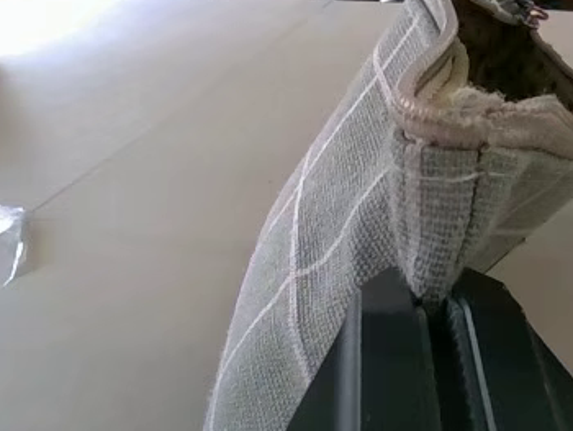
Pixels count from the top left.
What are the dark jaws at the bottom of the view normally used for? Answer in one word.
Gripping
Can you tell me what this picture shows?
A dark gripper is pinching a grey fabric item with pale crossing lines above a plain light surface, with a bit of shiny clear material off to the left.
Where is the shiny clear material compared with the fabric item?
It is to the left of the fabric item, on the pale surface.
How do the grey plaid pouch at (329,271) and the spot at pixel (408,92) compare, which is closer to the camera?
The spot at pixel (408,92)
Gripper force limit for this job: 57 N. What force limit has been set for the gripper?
The gripper force limit is 57 N.
